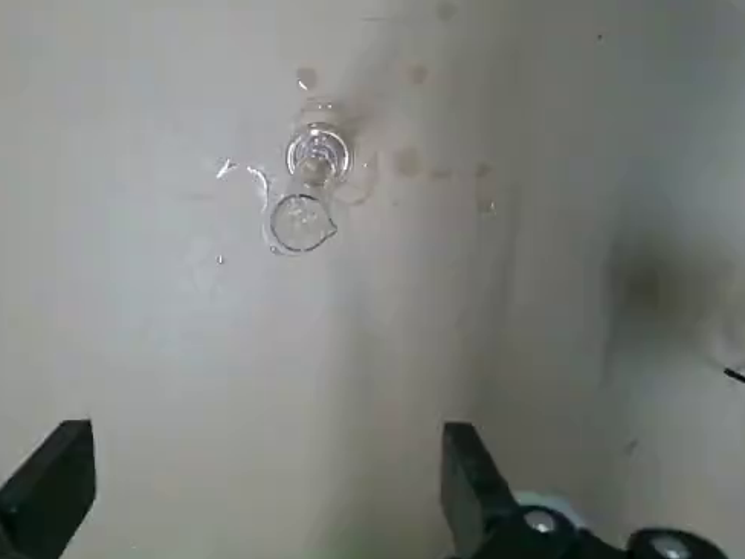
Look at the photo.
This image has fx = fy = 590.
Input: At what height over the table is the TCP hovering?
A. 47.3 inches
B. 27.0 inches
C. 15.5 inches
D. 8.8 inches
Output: C. 15.5 inches
